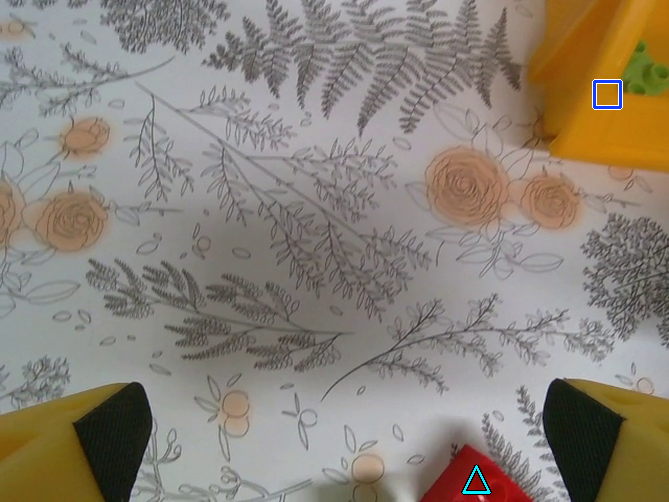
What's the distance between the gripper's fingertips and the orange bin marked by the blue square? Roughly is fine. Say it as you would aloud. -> six inches
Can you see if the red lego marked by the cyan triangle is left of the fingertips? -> nope
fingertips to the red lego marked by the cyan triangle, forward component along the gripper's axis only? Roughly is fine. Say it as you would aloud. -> one inch
